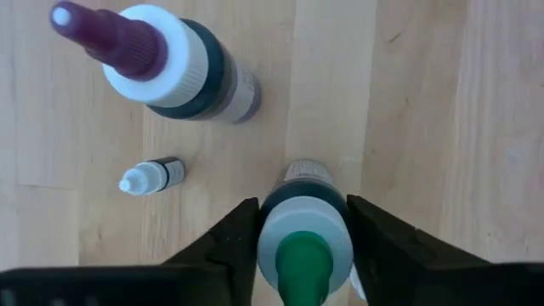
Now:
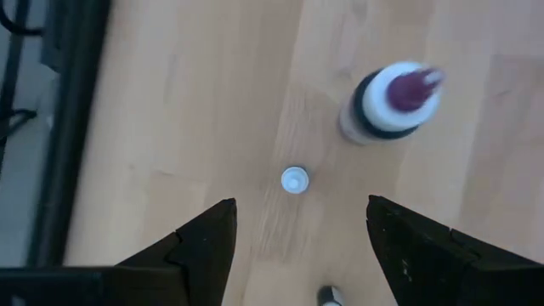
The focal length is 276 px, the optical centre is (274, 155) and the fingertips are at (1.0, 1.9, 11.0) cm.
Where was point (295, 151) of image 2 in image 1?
[166, 143]
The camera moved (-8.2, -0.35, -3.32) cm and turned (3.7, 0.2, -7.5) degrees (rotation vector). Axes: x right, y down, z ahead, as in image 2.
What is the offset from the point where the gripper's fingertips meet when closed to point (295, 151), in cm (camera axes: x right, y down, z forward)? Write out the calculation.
Match in image 1: (166, 143)
Lens distortion: small
Corrected for the turn = (166, 143) rotated by (-3.7, -0.2, 7.5) degrees = (166, 147)
Disparity in x = 166 - 295 = -129 px
Pixels from centre = 166 - 274 = -108 px
Depth = (focal length * move right - pixels from centre * move ahead) / disparity = (276 * (-8.2) - (-108) * (-3.32)) / (-129) = (-2263.2 - 358.56) / (-129) = -2621.76 / (-129) = 20.3 cm
Right of the camera = (x - centre x) * depth / focal length = (295 - 274) * 20.3 / 276 = 1.5 cm
Down from the camera = (y - centre y) * depth / focal length = (151 - 155) * 20.3 / 276 = -0.3 cm
Offset = (right, down, depth) - fingertips = (1.5, -0.3, 20.3) - (1.0, 1.9, 11.0) = (0.5, -2.2, 9.3) cm
Between the fingers? no
